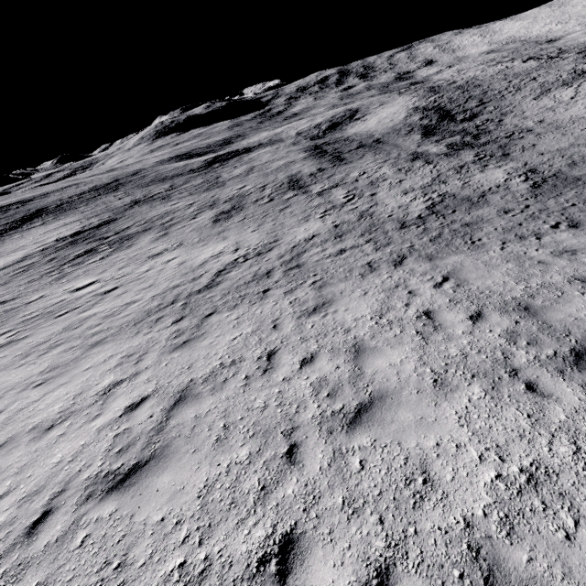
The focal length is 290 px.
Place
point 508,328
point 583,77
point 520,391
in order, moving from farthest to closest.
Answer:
point 583,77 > point 508,328 > point 520,391

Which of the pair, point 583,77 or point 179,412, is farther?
point 583,77

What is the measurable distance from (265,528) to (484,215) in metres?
15.0

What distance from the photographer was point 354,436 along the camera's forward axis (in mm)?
4754

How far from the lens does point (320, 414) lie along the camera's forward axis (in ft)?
17.4

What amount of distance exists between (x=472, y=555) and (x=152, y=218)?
32.8m

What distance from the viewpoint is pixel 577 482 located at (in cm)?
349

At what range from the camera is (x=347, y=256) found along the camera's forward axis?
1243 centimetres

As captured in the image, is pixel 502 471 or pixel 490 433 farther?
pixel 490 433

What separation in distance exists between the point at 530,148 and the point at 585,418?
25842 mm

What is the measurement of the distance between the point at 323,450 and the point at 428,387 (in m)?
2.23

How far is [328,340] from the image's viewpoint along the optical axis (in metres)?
7.37

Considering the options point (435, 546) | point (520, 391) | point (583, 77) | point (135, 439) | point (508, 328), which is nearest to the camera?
point (435, 546)

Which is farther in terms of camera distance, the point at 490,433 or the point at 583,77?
the point at 583,77

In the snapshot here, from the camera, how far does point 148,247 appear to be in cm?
2169

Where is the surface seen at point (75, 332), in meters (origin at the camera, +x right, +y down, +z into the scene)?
(-8.67, 1.59, 11.68)

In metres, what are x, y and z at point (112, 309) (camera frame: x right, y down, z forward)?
(-8.06, 0.75, 13.05)

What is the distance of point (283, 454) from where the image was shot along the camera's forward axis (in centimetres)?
473

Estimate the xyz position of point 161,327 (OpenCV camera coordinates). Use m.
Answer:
(-4.63, 1.21, 10.32)

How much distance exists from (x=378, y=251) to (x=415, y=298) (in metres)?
4.34

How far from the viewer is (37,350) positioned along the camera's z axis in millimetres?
11047

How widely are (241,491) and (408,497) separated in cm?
234

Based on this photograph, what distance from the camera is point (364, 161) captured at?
97.6ft
